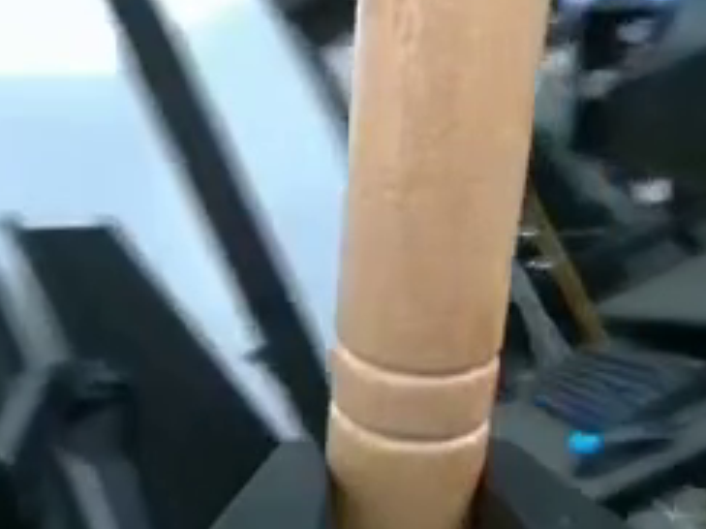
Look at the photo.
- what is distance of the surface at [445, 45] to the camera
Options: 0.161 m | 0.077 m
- 0.077 m
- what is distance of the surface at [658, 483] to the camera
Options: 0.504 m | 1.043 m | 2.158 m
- 1.043 m
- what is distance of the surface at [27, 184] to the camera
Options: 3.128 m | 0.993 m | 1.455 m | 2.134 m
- 3.128 m
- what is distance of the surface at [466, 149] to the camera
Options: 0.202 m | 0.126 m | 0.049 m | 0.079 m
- 0.079 m
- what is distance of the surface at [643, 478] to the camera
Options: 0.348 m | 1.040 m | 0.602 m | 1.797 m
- 1.040 m
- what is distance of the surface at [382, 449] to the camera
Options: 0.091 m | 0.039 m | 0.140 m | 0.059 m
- 0.091 m
